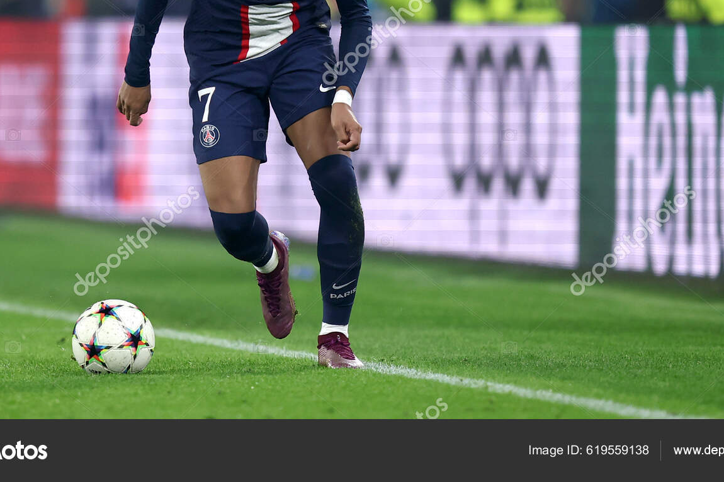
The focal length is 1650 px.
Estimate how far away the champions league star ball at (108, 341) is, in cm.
644.9
